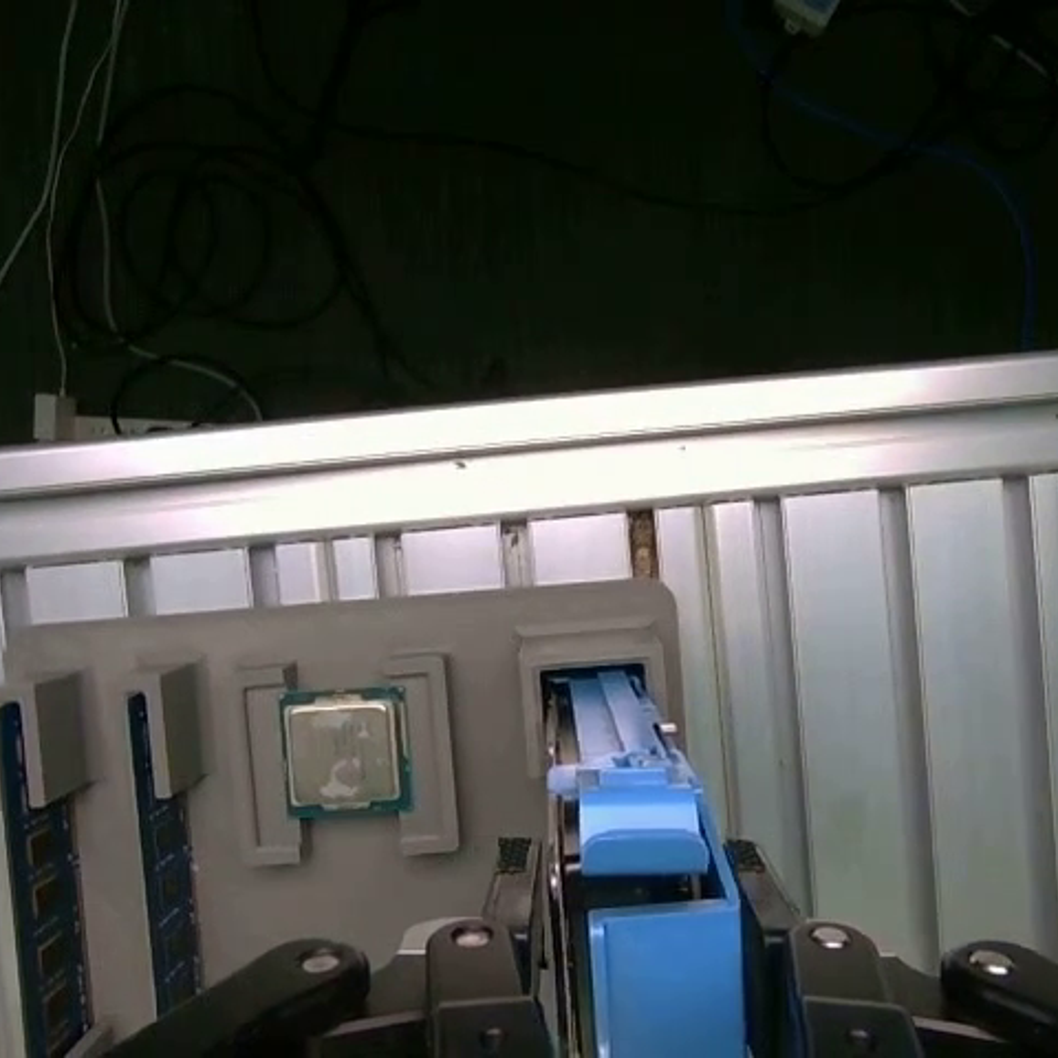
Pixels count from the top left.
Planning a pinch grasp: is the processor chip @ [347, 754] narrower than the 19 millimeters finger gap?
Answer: No
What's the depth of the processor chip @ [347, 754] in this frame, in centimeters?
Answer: 25.5
